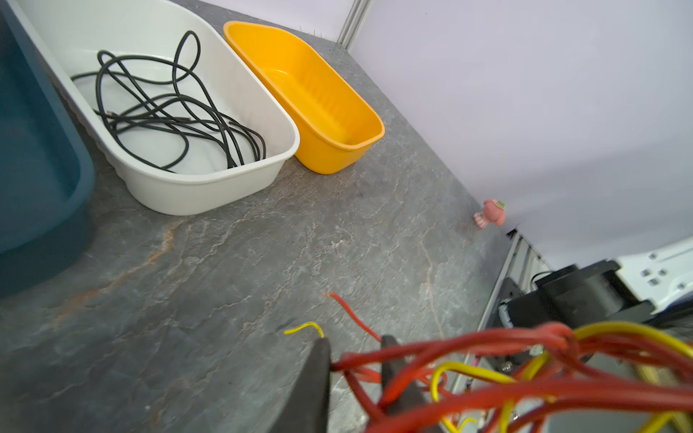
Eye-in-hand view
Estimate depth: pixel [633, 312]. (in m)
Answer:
around 0.264 meters
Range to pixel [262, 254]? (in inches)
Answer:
around 9.6 inches
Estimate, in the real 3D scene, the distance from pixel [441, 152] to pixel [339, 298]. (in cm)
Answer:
around 54.2 centimeters
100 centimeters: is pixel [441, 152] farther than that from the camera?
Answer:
no
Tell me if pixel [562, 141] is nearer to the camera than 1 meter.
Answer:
yes
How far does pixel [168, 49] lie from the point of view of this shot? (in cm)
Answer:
around 30.9 centimeters
